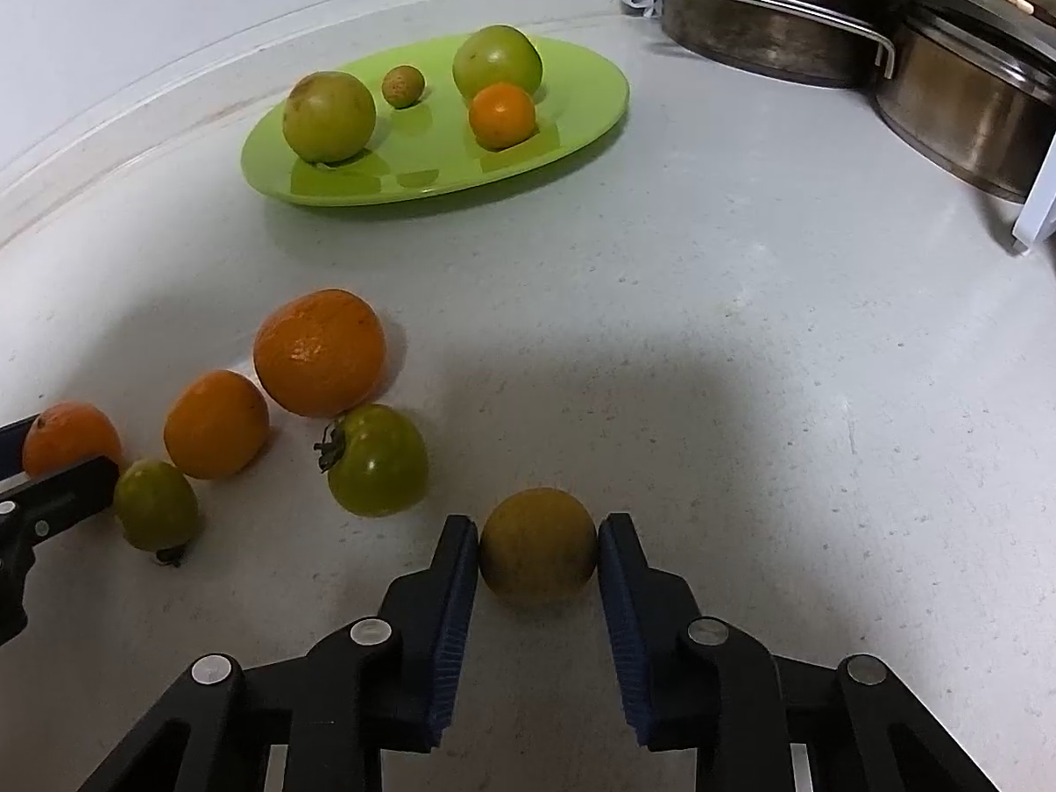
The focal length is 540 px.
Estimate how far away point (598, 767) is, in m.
0.100
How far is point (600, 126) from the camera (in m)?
0.228
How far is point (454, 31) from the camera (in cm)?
37.9
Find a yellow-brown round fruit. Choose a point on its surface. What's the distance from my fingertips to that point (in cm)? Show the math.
Where the fingertips would meet: at (542, 531), depth ~ 12.9 cm
Yellow-brown round fruit: at (536, 538), depth ~ 11.1 cm
Forward = object depth - fingertip depth = 11.1 - 12.9 = -1.8 cm
Right of the fingertips ~ -0.1 cm
Down from the fingertips ~ -0.4 cm
Total distance = sqrt(forward**2 + right**2 + down**2) = sqrt((-1.8)**2 + (-0.1)**2 + (-0.4)**2) = 1.8 cm
